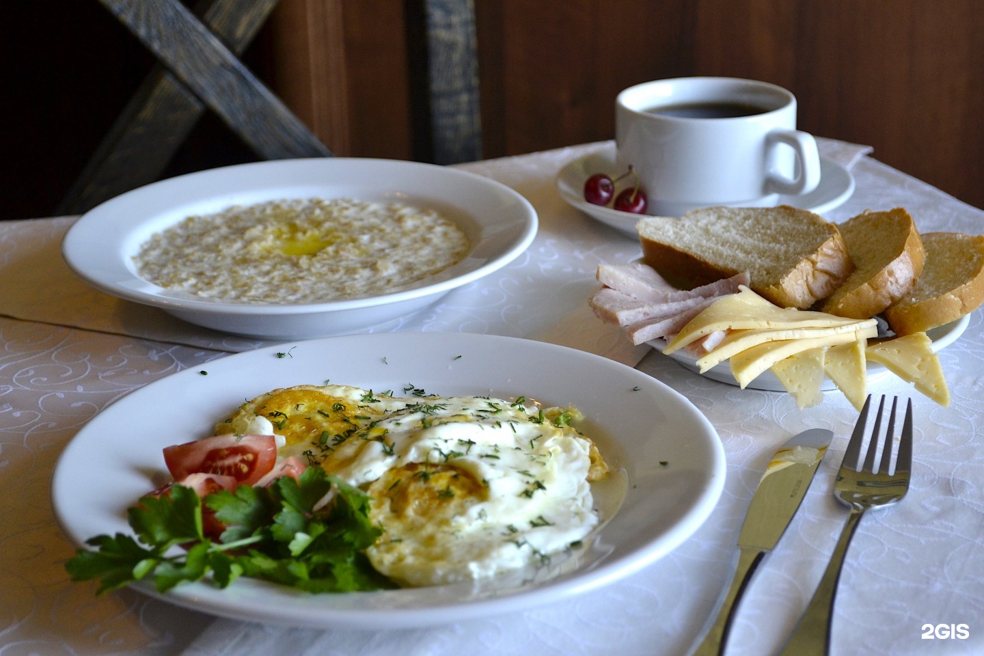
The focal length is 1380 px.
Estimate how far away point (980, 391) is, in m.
0.576
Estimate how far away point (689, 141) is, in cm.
73.9
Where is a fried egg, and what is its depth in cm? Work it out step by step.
Pixel: (443, 473)
Opposite edges: (230, 417), (596, 517)
Size in pixels = √((596 − 230)² + (517 − 417)²) = 379 px
Real size ≈ 12.9 cm
Depth = focal length × real size ÷ size in pixels = 1380 × 12.9 ÷ 379 = 47.0 cm
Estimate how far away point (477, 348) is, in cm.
57.3
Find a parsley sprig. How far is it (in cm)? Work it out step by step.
Pixel: (245, 541)
Opposite edges: (65, 564), (378, 529)
Size in pixels = √((378 − 65)² + (564 − 529)²) = 315 px
Real size ≈ 10.1 cm
Depth = focal length × real size ÷ size in pixels = 1380 × 10.1 ÷ 315 = 44.2 cm
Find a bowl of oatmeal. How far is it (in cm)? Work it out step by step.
Pixel: (302, 244)
Opposite edges: (66, 255), (534, 228)
Size in pixels = √((534 − 66)² + (255 − 228)²) = 469 px
Real size ≈ 23.8 cm
Depth = focal length × real size ÷ size in pixels = 1380 × 23.8 ÷ 469 = 70.0 cm
